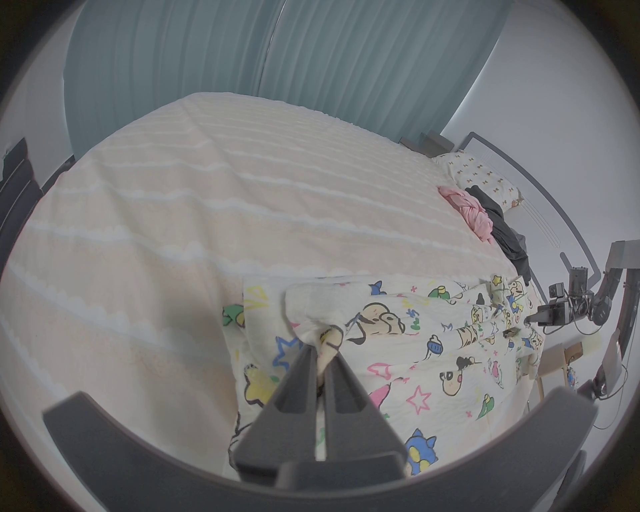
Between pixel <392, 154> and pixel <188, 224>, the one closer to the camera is pixel <188, 224>.
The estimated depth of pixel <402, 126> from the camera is 47 inches.
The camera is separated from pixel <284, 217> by 7 inches.
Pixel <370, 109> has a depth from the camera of 40 inches.
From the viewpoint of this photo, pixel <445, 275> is 9 inches away.
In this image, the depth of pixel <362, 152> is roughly 19 inches.
